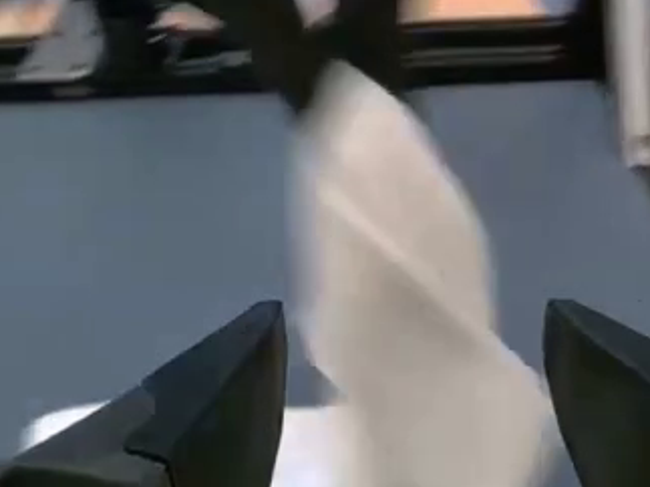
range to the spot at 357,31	14.4 cm
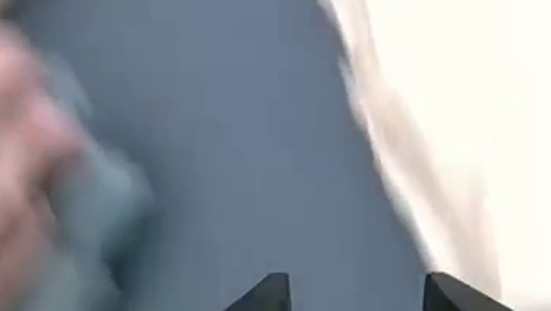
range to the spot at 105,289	21.6 cm
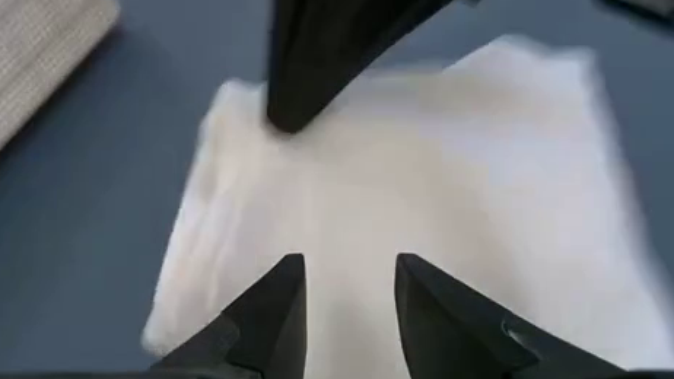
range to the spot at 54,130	27.0 cm
